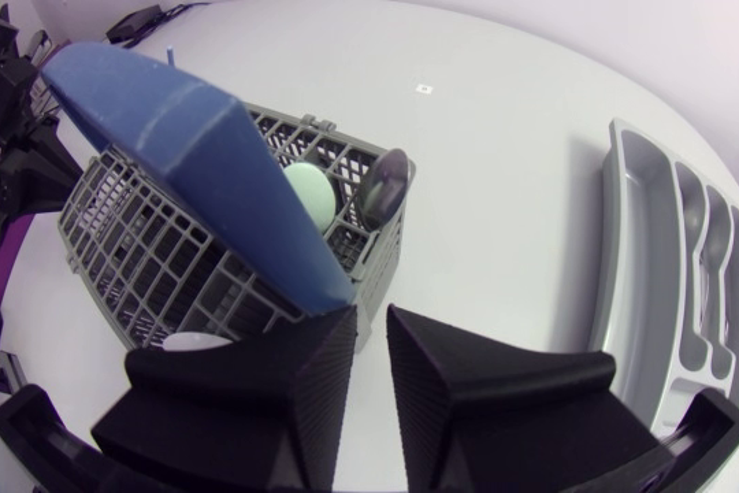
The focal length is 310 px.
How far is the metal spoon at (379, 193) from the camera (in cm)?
11.9
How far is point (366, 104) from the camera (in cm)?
33.0
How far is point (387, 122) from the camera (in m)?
0.316
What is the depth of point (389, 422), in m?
0.191
